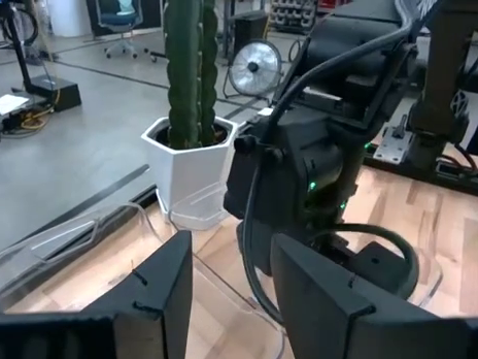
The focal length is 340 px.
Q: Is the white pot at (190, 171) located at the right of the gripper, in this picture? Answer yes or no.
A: No.
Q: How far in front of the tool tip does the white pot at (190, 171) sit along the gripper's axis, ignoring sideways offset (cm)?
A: 34.1 centimetres.
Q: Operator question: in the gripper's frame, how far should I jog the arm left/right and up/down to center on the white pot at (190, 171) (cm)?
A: Left: 3.3 centimetres; down: 7.9 centimetres.
